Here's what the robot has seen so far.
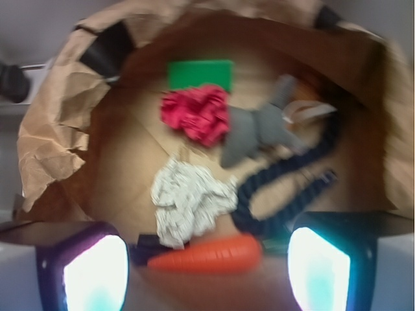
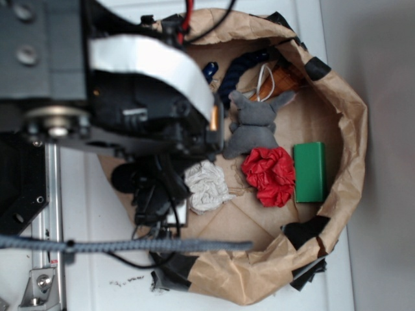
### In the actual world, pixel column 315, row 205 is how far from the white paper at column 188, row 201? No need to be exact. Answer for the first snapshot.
The 3D distance between pixel column 315, row 205 and the white paper at column 188, row 201 comes to 0.12 metres.

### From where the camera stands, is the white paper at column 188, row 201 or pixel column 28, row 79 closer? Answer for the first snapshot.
Of the white paper at column 188, row 201 and pixel column 28, row 79, the lower depth value goes to the white paper at column 188, row 201.

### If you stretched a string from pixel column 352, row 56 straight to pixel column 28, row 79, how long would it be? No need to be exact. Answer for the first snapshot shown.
A string stretched from pixel column 352, row 56 to pixel column 28, row 79 would measure 0.35 metres.

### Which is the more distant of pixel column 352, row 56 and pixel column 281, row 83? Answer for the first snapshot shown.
In terms of distance to the camera, between pixel column 352, row 56 and pixel column 281, row 83 the larger belongs to pixel column 281, row 83.

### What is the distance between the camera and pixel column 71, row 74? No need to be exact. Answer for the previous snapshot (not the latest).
Pixel column 71, row 74 sits 0.12 metres from the camera.

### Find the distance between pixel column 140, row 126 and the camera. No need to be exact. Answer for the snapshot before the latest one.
Pixel column 140, row 126 has a depth from the camera of 0.22 metres.

